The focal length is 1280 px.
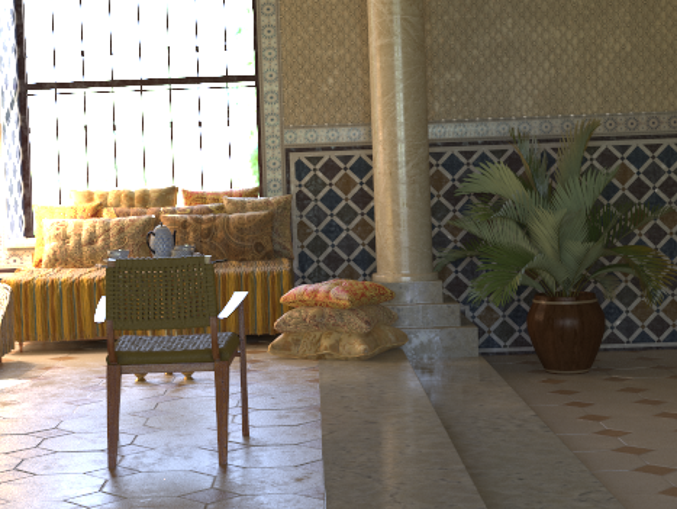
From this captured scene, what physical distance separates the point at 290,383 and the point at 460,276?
163 inches

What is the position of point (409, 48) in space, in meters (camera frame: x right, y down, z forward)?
(0.71, -2.06, 12.83)

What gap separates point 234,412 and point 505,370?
14.9 ft

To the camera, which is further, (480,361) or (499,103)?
(499,103)

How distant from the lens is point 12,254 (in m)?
13.8

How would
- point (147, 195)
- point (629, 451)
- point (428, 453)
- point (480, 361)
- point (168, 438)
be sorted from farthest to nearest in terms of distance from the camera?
point (147, 195) → point (480, 361) → point (629, 451) → point (168, 438) → point (428, 453)

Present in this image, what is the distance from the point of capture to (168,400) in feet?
31.5

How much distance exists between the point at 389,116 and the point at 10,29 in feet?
15.0

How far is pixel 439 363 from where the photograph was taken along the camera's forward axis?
12.3 m

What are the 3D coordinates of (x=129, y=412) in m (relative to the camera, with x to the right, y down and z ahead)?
(-1.49, 1.13, 9.16)

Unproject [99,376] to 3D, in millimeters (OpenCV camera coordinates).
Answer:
(-2038, 1036, 10896)

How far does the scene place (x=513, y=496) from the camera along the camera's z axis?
23.8 feet

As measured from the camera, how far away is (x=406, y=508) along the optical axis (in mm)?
6371

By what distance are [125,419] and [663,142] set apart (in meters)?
7.39

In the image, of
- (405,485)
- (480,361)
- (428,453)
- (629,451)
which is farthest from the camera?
(480,361)

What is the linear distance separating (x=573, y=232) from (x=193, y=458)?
18.4 feet

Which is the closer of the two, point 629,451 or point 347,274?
point 629,451

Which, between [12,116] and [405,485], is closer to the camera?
[405,485]

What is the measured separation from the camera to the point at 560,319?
40.5 ft

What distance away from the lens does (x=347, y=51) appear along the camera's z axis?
13711 mm

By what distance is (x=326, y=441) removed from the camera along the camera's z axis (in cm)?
798

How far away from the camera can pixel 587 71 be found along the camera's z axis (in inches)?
543

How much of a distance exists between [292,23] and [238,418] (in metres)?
6.05
